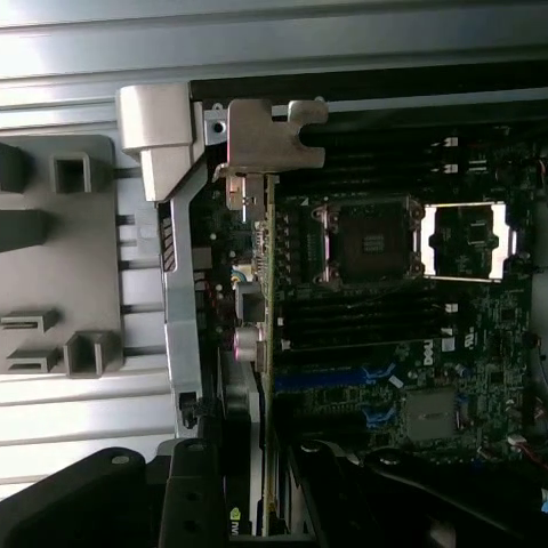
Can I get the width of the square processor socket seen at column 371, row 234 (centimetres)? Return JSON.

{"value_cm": 8.1}

